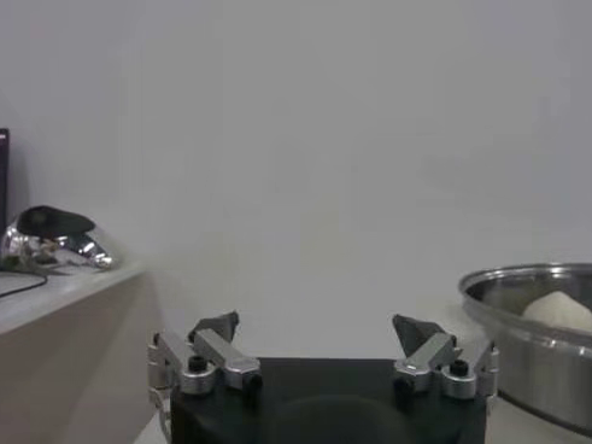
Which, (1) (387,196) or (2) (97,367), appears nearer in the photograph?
(1) (387,196)

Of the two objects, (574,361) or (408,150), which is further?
(408,150)

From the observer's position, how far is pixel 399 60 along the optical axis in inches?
26.59

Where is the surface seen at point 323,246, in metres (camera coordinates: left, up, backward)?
(-0.050, -0.044, -0.715)

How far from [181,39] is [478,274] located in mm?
630

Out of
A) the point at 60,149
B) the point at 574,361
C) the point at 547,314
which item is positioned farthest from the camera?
the point at 60,149

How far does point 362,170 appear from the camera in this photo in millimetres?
696

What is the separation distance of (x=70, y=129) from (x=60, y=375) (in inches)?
19.23

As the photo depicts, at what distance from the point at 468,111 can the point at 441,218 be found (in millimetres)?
187

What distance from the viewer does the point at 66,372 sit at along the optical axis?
79.6cm

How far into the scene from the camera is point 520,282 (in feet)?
1.557

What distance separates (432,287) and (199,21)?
2.075 feet

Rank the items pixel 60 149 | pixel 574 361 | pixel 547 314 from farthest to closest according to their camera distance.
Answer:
1. pixel 60 149
2. pixel 547 314
3. pixel 574 361

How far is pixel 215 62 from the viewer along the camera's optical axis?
28.10 inches

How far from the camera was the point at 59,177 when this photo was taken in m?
0.768

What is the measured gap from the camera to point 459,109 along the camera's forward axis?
26.38 inches

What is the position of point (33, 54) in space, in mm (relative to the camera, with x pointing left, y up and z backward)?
(500, 318, -757)

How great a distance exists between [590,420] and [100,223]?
30.49 inches

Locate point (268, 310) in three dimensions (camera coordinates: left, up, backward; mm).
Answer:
(51, -164, -738)

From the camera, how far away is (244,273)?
0.737m

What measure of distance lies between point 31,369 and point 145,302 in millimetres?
289

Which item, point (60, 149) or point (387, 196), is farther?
point (60, 149)

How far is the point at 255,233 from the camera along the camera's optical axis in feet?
2.388
